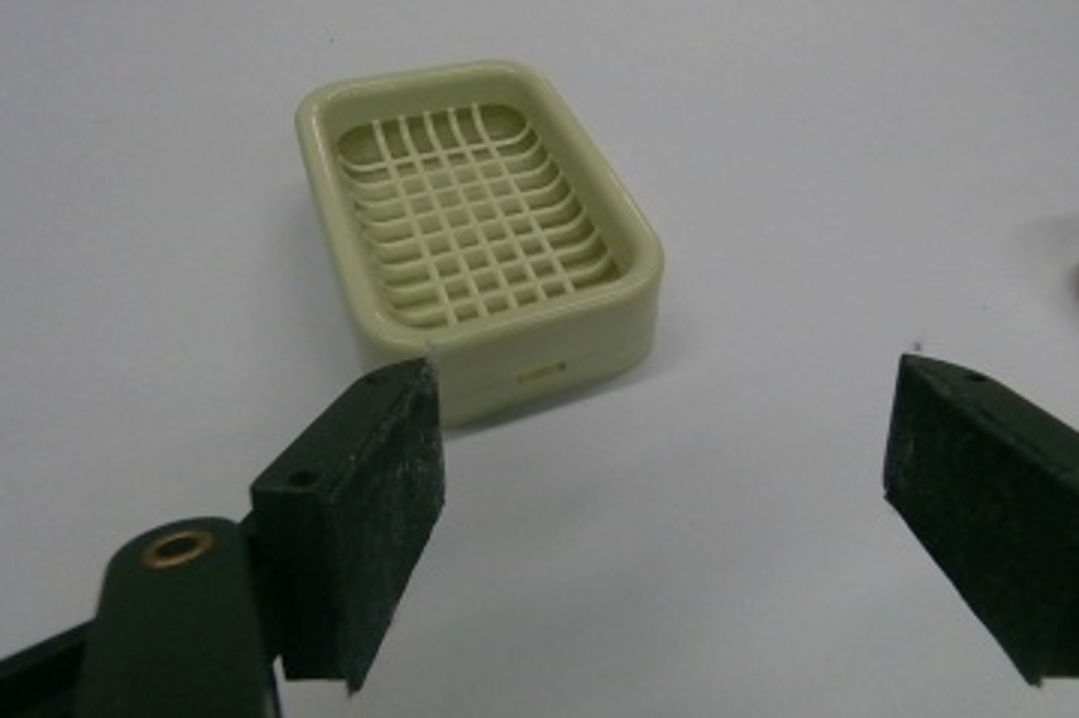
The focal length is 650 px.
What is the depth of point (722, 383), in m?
0.194
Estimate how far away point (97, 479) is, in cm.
16.1
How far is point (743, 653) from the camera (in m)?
0.149
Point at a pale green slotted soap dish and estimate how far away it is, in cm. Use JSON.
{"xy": [497, 256], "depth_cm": 20.0}
